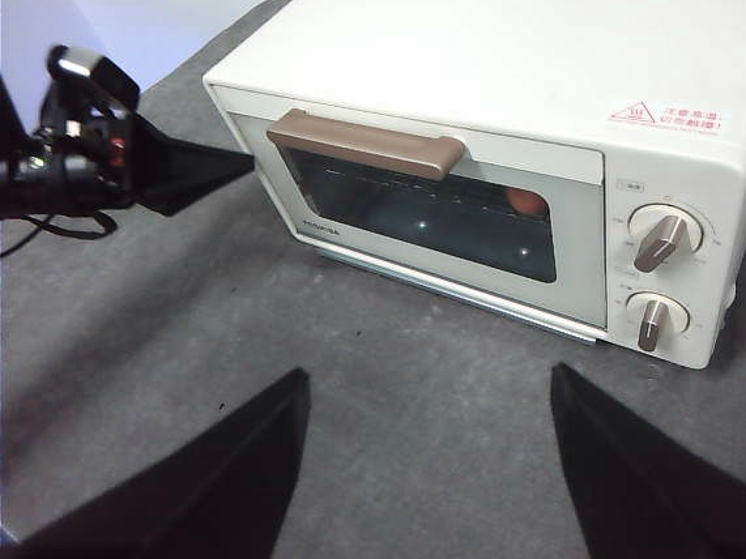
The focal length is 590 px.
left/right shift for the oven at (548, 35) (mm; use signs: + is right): 72
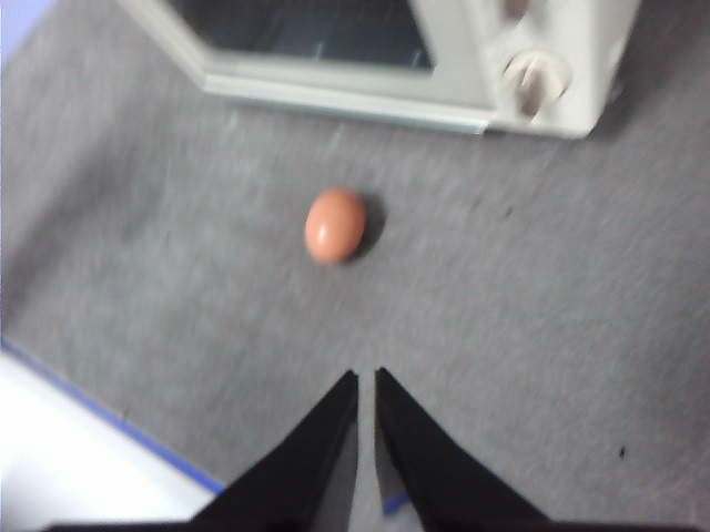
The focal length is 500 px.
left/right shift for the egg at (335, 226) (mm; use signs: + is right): -21
